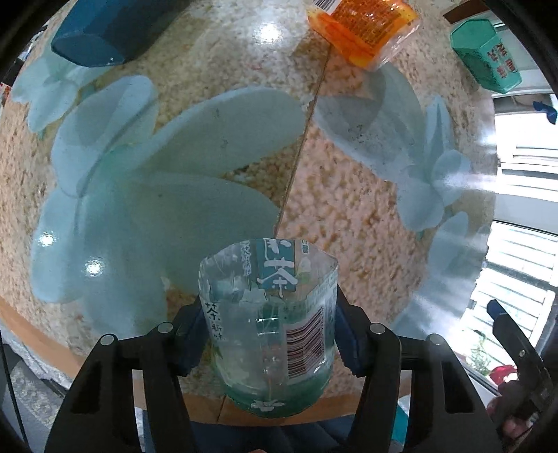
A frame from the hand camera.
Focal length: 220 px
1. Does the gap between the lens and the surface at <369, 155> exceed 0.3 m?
no
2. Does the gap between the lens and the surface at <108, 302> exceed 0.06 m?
yes
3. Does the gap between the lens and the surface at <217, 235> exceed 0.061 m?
yes
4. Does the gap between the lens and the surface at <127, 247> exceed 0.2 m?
no
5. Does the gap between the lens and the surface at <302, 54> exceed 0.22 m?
no
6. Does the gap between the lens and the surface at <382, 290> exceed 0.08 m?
yes
